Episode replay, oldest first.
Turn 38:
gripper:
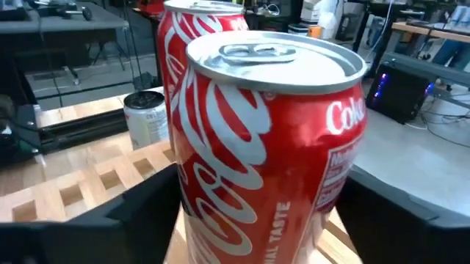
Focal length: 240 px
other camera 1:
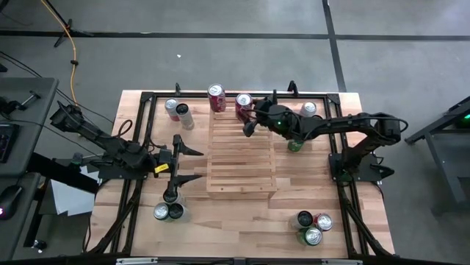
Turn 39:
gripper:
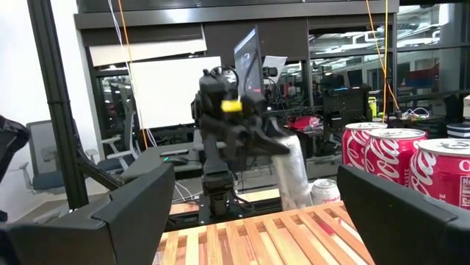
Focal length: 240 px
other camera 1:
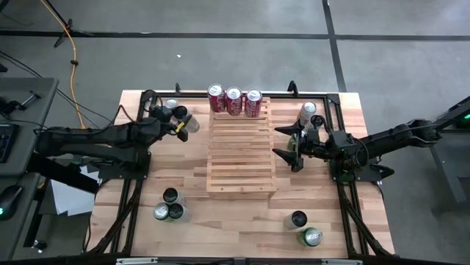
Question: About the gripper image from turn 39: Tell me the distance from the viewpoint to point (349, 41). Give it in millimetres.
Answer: 3719

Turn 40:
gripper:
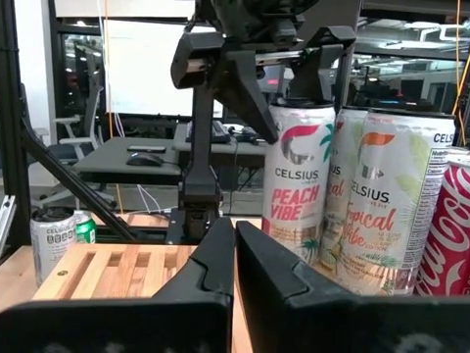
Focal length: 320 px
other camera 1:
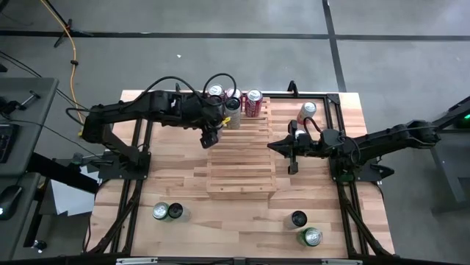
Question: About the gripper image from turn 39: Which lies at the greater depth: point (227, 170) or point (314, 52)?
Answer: point (314, 52)

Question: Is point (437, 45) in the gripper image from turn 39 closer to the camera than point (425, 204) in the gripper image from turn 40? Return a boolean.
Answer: false

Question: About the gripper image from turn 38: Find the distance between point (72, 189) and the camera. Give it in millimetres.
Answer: 180

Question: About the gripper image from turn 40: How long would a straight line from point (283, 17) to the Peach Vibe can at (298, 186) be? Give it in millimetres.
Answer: 152

